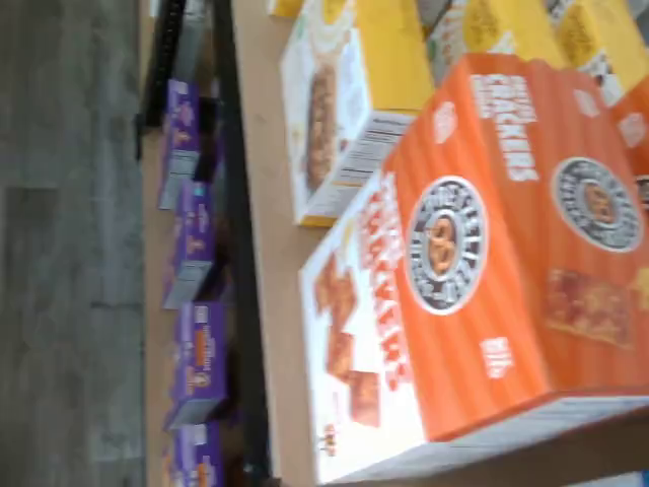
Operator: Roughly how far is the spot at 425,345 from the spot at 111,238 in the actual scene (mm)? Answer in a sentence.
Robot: A string stretched from the spot at 425,345 to the spot at 111,238 would measure 1027mm.
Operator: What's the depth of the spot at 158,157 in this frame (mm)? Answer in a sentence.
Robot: The scene depth at the spot at 158,157 is 1219mm.
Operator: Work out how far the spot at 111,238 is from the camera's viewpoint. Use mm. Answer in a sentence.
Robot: Seen from the camera, the spot at 111,238 lies at a depth of 1170mm.
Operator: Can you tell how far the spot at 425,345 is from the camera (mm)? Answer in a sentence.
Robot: The depth of the spot at 425,345 is 254mm.
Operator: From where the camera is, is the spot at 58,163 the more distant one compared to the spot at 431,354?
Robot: yes
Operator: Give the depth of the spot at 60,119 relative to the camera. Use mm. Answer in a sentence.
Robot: In this image, the depth of the spot at 60,119 is roughly 1251mm.
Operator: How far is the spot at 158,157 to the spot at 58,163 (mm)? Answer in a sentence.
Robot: The real-world distance between the spot at 158,157 and the spot at 58,163 is approximately 192mm.
